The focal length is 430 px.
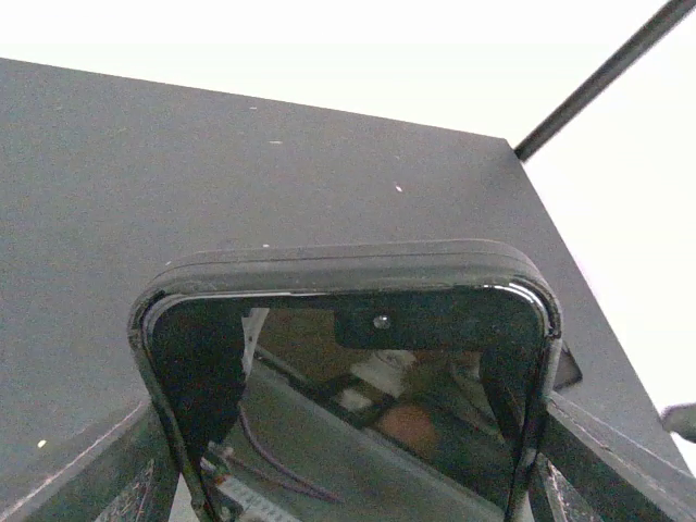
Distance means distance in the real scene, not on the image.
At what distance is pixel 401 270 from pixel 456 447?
43 millimetres

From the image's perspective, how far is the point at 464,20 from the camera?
0.547 meters

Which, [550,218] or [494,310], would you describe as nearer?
[494,310]

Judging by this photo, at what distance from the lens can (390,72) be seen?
1.930 feet

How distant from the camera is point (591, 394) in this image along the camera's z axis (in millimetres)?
557

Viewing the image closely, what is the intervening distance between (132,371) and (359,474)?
0.306 meters

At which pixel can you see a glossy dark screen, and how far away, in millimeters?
[358,401], 86 millimeters

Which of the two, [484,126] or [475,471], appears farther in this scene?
[484,126]

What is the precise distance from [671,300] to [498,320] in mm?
696

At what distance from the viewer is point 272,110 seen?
0.564 metres

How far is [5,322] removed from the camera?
0.322 m

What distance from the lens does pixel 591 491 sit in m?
0.067

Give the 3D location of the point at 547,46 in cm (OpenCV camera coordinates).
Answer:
(29.4, -32.3, 62.8)

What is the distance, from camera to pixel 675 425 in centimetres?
23.3

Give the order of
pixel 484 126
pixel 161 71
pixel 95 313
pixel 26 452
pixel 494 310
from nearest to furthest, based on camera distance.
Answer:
pixel 494 310, pixel 26 452, pixel 95 313, pixel 161 71, pixel 484 126

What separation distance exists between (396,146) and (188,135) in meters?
0.299

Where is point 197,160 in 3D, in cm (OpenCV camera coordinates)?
(-16.9, -11.5, 47.3)

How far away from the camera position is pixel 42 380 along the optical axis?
31.4 centimetres
